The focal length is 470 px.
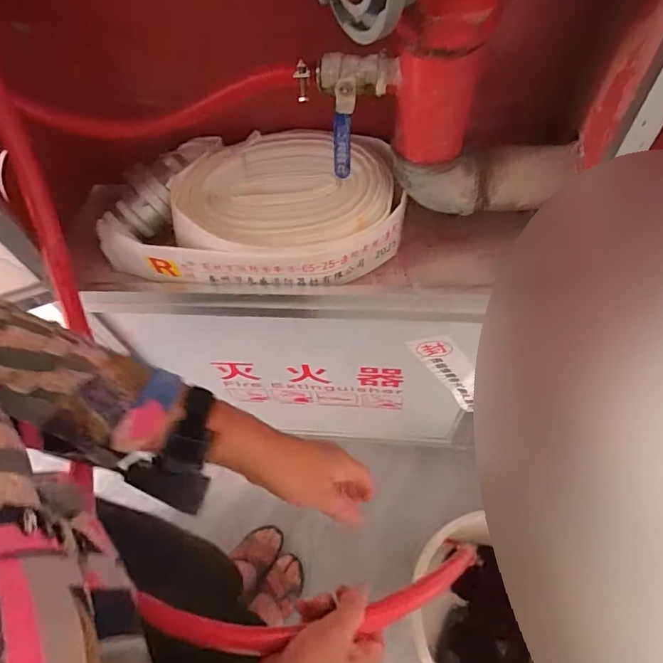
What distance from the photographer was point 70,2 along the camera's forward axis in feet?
1.320

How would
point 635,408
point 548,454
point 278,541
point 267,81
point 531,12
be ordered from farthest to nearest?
point 278,541, point 548,454, point 635,408, point 531,12, point 267,81

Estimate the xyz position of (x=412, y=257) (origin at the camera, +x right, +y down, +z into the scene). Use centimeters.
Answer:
(11.5, -10.6, 65.2)

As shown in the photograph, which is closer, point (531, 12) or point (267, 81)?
point (267, 81)

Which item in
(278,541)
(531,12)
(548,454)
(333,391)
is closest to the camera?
(531,12)

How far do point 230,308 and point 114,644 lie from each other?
39.0 cm

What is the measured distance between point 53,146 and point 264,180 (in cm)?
33.8

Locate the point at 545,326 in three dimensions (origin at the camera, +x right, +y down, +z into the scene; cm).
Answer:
(33.6, -1.1, 73.1)

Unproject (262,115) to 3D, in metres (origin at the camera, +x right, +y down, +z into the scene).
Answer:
(-0.087, -0.273, 0.572)

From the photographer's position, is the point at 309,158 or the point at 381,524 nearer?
the point at 309,158

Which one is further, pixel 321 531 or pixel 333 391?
pixel 321 531

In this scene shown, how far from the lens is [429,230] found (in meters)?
0.646

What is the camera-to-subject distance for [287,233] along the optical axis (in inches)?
22.12

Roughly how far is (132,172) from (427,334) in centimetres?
47.4

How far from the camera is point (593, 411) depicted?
2.500ft

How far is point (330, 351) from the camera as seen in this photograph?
781 mm

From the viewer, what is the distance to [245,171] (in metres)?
0.604

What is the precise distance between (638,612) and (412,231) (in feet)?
2.299

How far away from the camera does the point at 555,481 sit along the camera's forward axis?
81.7cm

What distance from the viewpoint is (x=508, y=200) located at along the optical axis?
538mm

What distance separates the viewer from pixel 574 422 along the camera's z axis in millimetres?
785

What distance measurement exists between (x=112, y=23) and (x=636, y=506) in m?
0.946

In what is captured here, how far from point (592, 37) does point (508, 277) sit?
323 mm
